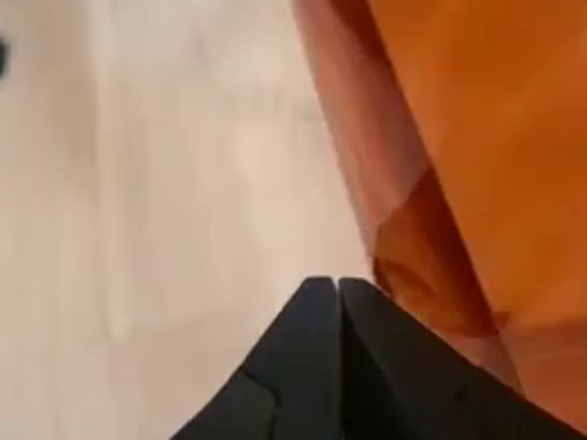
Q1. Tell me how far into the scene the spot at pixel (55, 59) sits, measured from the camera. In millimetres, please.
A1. The depth of the spot at pixel (55, 59) is 300 mm.

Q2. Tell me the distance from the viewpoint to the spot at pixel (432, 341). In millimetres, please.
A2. Relative to the camera, the spot at pixel (432, 341) sits at a depth of 85 mm.

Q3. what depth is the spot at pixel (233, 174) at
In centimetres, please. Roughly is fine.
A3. Relative to the camera, the spot at pixel (233, 174) sits at a depth of 24 cm.

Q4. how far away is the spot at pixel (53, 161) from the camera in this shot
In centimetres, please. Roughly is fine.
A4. The spot at pixel (53, 161) appears at a camera distance of 26 cm.

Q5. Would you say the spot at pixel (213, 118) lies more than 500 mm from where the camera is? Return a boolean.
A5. false

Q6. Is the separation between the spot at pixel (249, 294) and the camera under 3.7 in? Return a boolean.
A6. false

